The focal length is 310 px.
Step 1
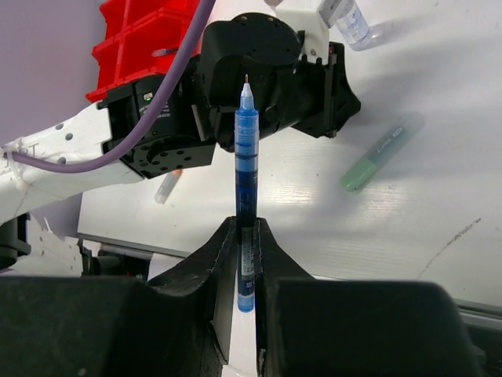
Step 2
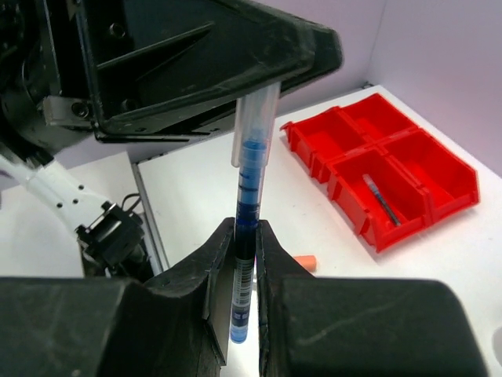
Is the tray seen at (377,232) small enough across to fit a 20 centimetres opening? no
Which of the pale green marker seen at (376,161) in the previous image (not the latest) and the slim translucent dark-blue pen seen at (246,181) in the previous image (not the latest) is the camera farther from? the pale green marker
